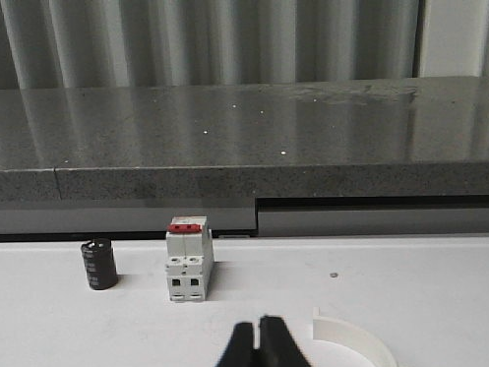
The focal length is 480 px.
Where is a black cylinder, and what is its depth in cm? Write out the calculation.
Pixel: (96, 251)
Edge pixels: (94, 239), (105, 288)
Size in pixels = sqrt((105 - 94)**2 + (288 - 239)**2) = 50 px
Real size ~ 5.2 cm
Depth = focal length * real size / size in pixels = 480 * 5.2 / 50 = 49.9 cm
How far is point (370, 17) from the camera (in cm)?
104.4
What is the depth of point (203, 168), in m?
0.555
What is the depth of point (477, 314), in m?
0.443
